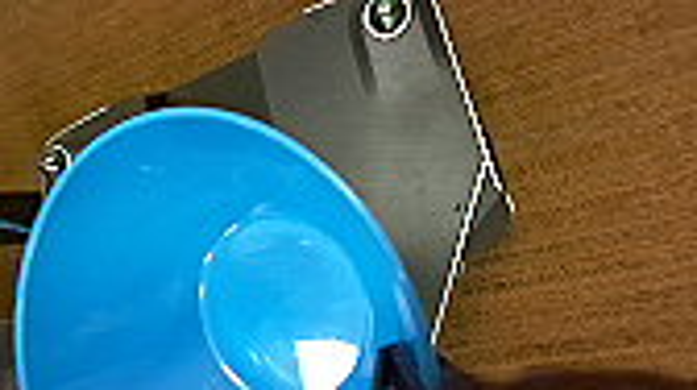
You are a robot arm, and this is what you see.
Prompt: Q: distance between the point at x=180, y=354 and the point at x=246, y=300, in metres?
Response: 0.039 metres

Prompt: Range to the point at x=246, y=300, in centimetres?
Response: 18.7 centimetres

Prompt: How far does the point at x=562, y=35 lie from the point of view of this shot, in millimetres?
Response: 585 millimetres

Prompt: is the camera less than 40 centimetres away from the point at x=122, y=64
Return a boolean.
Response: false

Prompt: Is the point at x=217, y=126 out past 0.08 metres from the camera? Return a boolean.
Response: true

